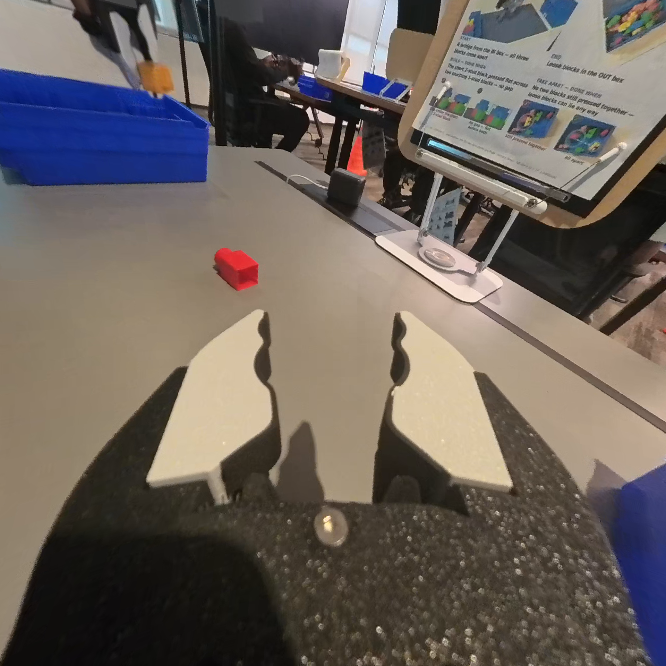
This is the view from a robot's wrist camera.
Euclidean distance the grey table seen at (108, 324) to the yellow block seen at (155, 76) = 0.432 m
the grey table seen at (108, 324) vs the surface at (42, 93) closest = The grey table seen at (108, 324)
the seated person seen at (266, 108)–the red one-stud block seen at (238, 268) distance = 2.455 m
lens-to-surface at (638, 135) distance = 0.303 m
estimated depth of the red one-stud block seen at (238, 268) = 0.333 m
